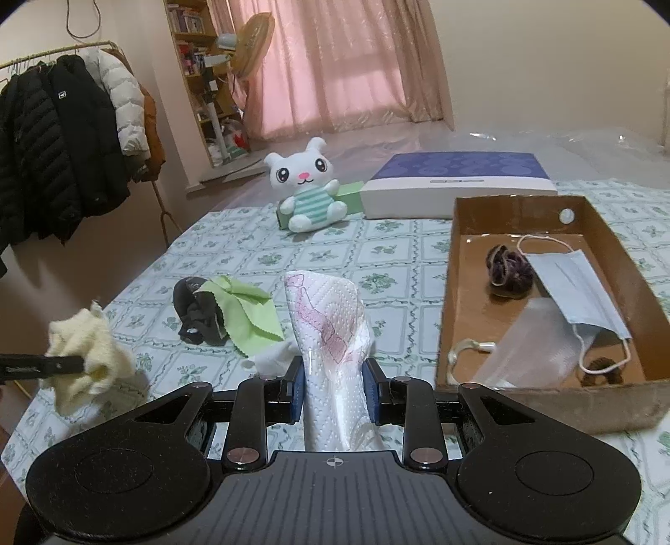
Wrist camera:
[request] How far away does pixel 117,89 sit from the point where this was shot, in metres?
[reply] 0.764 metres
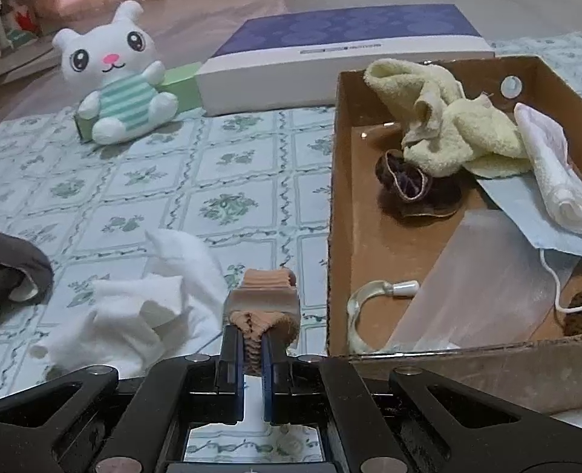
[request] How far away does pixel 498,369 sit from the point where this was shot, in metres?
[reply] 0.173 metres
